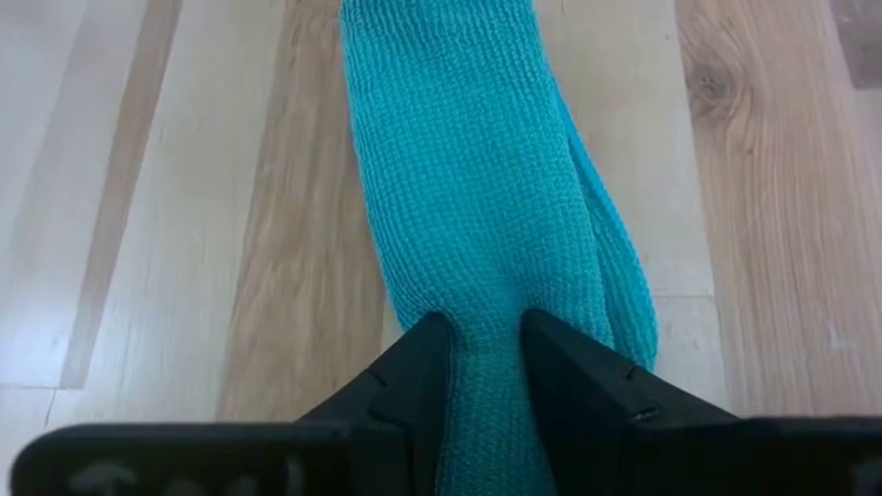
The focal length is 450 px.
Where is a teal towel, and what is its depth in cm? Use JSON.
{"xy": [500, 239], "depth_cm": 11.4}
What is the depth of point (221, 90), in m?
0.153
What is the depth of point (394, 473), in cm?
4.6
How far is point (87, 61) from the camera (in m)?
0.164
